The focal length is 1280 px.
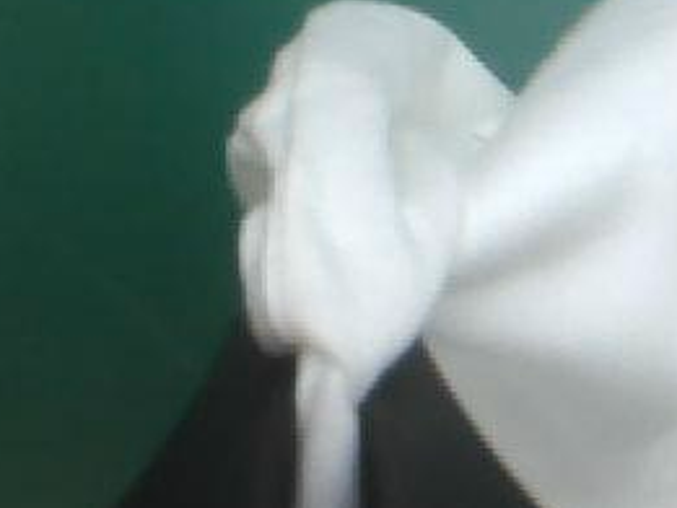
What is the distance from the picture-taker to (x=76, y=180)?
10.99 inches

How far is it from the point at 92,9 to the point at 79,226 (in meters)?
0.05

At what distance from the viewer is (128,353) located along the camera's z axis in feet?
0.90

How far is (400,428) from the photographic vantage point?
3.78 inches

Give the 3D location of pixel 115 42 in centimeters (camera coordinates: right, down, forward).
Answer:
(-4.9, -4.6, 27.9)

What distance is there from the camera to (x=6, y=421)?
10.99 inches

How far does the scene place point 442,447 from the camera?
0.307ft

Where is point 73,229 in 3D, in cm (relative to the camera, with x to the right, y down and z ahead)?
(-5.7, -0.5, 27.9)

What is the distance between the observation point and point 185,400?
10.70 inches

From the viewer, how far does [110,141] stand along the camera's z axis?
0.28m

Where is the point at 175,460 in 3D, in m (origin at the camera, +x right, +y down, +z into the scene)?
(-0.011, 0.014, 0.091)

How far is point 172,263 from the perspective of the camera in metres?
0.27

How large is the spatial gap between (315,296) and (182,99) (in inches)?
6.70

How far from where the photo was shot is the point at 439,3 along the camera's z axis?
10.45 inches
